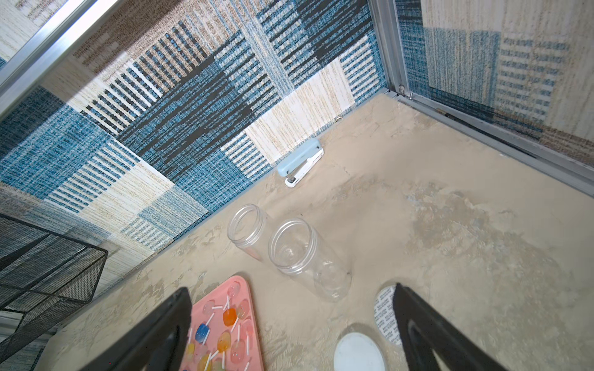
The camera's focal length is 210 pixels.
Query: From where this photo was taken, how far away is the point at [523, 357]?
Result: 173 mm
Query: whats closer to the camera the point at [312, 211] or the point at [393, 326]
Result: the point at [393, 326]
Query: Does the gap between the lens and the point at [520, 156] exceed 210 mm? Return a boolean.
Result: true
